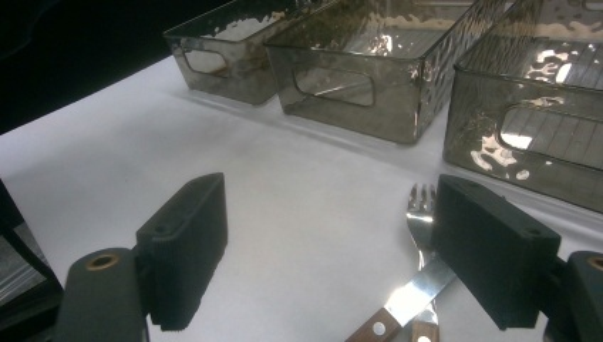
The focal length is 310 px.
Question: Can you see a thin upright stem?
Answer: nope

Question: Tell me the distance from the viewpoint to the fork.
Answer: 19.0cm

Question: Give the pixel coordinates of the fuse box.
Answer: no fuse box in this image

